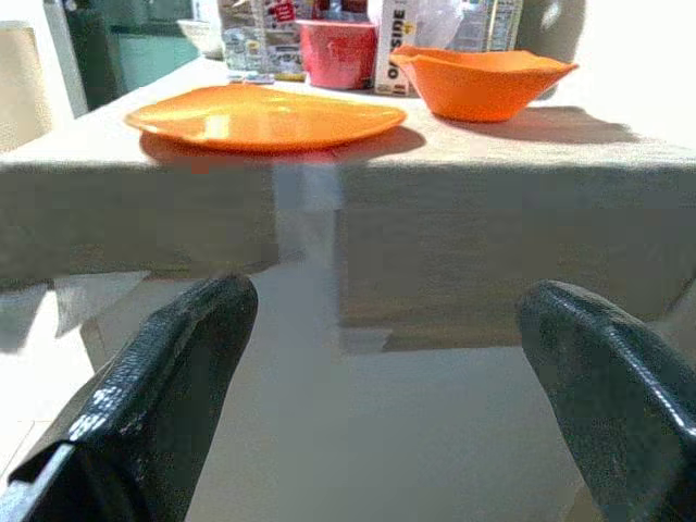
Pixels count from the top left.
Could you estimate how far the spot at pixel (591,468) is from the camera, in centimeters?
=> 7.8 cm
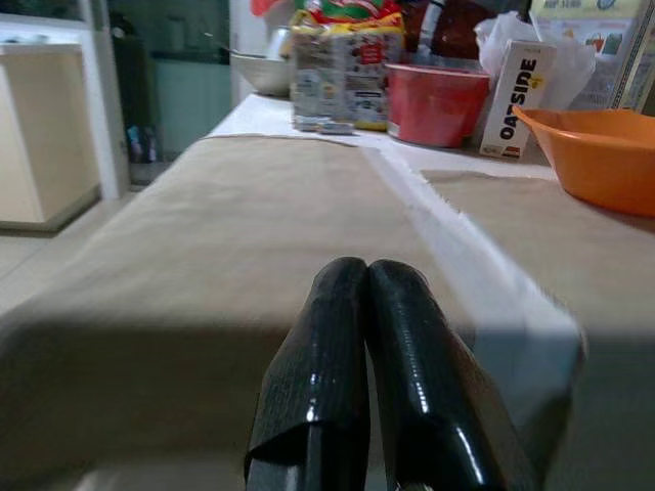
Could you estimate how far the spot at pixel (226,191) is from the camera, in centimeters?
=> 28.5 cm
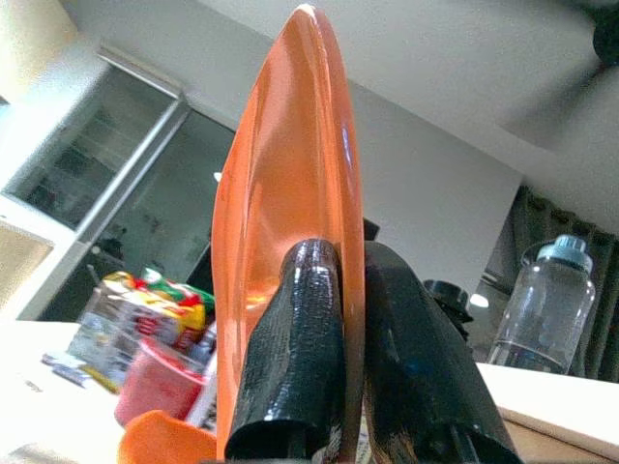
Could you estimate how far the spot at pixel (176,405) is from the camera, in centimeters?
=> 44.3 cm
